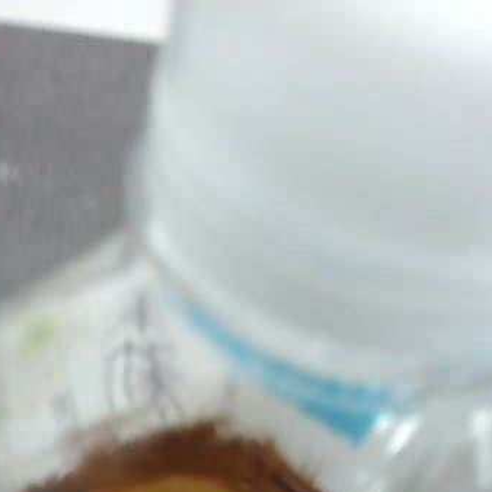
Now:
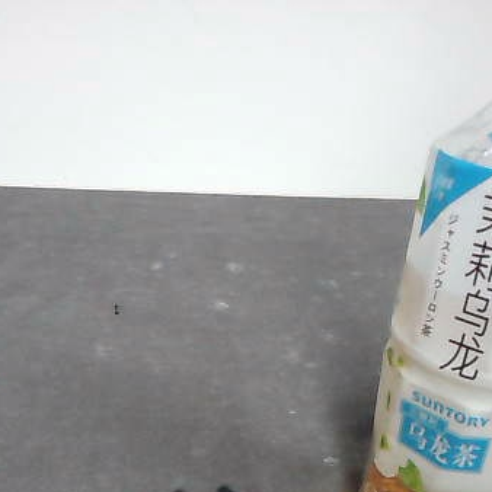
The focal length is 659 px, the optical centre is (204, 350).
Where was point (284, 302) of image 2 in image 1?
[63, 247]
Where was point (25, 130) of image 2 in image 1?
out of view
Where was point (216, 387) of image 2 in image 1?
out of view
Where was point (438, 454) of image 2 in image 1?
out of view
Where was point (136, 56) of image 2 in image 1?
out of view
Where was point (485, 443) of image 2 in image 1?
out of view
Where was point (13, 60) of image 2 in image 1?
out of view
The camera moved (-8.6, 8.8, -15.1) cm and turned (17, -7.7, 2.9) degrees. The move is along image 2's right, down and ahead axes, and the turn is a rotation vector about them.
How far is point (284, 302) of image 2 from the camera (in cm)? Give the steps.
Same point in image 1: (63, 247)
Lens distortion: small
With the camera's turn undone = (63, 247) rotated by (-17, 7.7, -2.9) degrees = (154, 449)
Parallax in y = 449 − 302 = 147 px
Pixels from centre = 449 − 350 = 99 px
Depth = (focal length × move down − pixels from centre × move ahead) / parallax = (659 × 8.8 − 99 × (-15.1)) / 147 = (5799.2 − (-1494.9)) / 147 = 7294.1 / 147 = 49.6 cm
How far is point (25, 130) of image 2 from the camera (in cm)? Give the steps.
Same point in image 1: out of view, so can't triangulate
Estimated depth ≈ 67.0 cm
